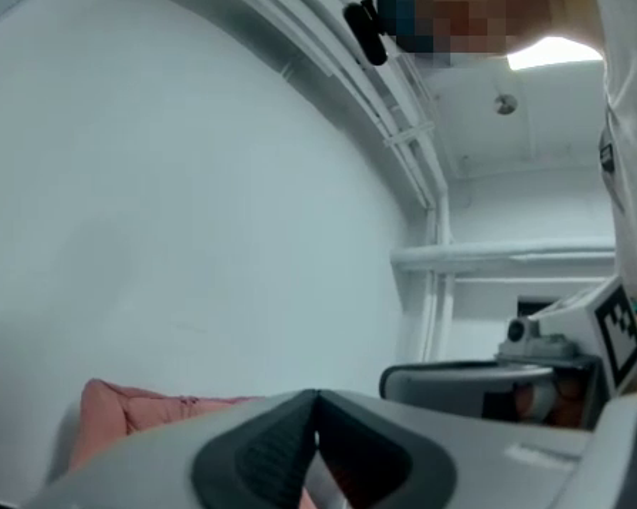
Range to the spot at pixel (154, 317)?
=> roughly 0.68 metres
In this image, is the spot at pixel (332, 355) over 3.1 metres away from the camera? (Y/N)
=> N
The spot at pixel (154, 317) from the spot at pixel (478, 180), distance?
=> roughly 3.25 metres
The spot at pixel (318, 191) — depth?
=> roughly 1.47 metres
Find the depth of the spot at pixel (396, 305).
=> roughly 2.33 metres
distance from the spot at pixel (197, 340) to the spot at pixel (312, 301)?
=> roughly 0.74 metres
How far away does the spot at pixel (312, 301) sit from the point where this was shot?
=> roughly 1.34 metres
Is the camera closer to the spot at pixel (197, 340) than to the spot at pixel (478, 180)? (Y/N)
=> Y
